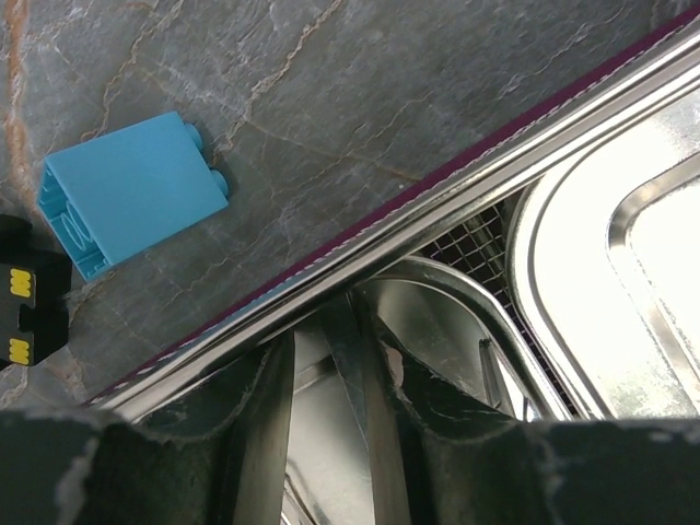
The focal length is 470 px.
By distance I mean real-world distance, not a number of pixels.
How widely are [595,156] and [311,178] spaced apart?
83 mm

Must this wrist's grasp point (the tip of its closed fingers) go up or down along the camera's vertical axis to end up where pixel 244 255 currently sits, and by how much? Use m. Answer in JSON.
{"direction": "up", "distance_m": 0.021}

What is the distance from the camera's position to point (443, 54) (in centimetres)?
13.8

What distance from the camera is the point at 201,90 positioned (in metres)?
0.146

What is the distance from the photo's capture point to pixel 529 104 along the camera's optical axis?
0.459ft

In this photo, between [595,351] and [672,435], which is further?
[595,351]

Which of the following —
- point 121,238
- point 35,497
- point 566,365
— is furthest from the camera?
point 566,365

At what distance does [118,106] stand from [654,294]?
6.90 inches

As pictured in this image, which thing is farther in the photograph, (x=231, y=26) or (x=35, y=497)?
(x=231, y=26)

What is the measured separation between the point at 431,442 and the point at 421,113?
11.6 centimetres

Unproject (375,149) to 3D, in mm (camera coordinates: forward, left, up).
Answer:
(147, -8, 35)

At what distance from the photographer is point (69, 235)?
15.4 cm

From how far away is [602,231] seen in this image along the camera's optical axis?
14.0 cm

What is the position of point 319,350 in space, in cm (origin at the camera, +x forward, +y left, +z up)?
(15.8, 1.0, -2.9)

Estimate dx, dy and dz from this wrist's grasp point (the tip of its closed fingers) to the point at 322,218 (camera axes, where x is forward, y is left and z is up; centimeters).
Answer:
(0.4, 0.2, 3.3)

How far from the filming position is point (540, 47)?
136 mm

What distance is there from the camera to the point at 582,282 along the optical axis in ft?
0.475

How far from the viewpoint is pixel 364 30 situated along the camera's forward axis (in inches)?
5.44

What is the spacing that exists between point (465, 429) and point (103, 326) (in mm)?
150

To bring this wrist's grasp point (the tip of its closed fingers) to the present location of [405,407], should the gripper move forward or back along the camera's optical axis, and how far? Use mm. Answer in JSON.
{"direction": "back", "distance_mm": 71}

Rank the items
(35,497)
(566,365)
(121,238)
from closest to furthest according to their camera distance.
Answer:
1. (35,497)
2. (121,238)
3. (566,365)

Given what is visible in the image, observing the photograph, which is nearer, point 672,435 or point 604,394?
point 672,435

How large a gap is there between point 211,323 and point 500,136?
112mm

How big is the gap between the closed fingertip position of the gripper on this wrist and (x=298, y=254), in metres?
0.025

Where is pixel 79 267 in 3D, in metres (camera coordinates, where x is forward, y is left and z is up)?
(0.155, 0.091, -0.002)

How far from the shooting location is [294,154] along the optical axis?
149 mm

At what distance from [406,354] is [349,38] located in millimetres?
93
